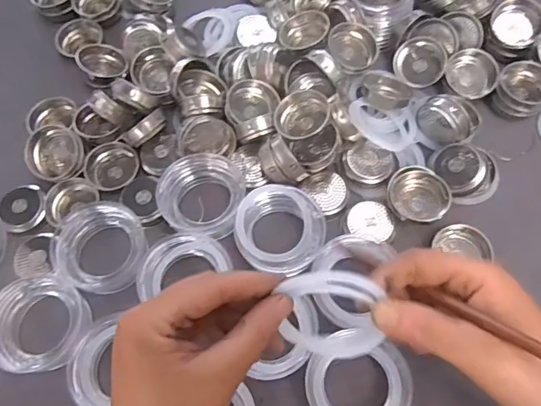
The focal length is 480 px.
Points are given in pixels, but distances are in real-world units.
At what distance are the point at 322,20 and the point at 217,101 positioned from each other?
12.2 centimetres

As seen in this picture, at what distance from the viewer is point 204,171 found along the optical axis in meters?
0.40

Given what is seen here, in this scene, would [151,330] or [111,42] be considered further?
[111,42]

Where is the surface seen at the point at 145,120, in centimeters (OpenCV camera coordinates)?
(-10.5, -7.0, 40.5)

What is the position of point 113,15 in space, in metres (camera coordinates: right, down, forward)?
(-0.161, -0.191, 0.489)

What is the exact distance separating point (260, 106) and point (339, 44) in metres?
0.09

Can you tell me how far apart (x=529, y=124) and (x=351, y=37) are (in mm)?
175

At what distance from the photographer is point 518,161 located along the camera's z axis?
16.40 inches

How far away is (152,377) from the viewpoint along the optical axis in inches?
8.34

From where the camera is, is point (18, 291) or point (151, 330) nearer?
point (151, 330)

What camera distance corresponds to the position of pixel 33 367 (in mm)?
347

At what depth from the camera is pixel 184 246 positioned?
37.1 centimetres

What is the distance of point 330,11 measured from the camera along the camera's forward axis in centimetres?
43.4

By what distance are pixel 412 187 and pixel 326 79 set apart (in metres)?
0.11

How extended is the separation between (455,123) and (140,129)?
25.9 centimetres

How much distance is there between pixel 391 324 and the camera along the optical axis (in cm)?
23.4

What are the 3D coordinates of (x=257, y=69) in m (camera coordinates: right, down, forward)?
(-0.011, -0.114, 0.409)

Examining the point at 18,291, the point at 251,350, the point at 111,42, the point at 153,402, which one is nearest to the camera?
the point at 153,402

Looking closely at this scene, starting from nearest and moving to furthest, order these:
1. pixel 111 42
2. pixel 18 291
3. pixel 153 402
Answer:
pixel 153 402 → pixel 18 291 → pixel 111 42

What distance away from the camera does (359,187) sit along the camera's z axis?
1.323 ft

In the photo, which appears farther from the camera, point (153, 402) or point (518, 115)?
point (518, 115)

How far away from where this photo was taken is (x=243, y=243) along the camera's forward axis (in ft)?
1.17

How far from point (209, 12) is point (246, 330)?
35.9 cm
